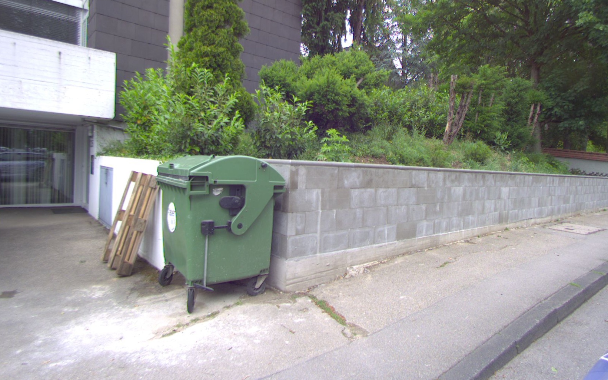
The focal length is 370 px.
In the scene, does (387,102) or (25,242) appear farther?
(387,102)

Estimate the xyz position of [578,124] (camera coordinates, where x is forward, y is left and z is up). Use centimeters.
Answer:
(1667, -1284, 297)

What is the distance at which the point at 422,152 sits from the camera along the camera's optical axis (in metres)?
8.58

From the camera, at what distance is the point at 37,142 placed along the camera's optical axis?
9474 mm

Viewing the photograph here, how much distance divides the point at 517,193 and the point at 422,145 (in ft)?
8.01

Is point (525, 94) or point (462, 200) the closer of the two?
point (462, 200)

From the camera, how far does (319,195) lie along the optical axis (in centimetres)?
435

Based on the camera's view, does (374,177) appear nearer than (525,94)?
Yes

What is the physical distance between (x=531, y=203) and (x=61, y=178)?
38.7ft

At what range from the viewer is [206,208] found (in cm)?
350

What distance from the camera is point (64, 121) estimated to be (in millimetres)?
9423

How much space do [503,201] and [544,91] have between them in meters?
13.6

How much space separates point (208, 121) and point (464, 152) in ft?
26.2

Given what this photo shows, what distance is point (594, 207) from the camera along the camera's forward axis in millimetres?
11895

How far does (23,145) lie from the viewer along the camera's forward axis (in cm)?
932

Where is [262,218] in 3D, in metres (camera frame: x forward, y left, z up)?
(3.84, 0.43, -0.29)

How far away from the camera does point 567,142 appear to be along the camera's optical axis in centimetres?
2214

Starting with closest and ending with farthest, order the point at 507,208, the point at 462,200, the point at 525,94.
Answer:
the point at 462,200 → the point at 507,208 → the point at 525,94

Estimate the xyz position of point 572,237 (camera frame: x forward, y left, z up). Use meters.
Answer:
(7.19, -5.37, -0.91)

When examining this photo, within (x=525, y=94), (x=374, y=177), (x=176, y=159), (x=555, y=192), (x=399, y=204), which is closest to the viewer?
(x=176, y=159)

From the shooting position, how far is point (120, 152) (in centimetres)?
714

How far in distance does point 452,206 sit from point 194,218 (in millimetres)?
4521

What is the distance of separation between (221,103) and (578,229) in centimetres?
819
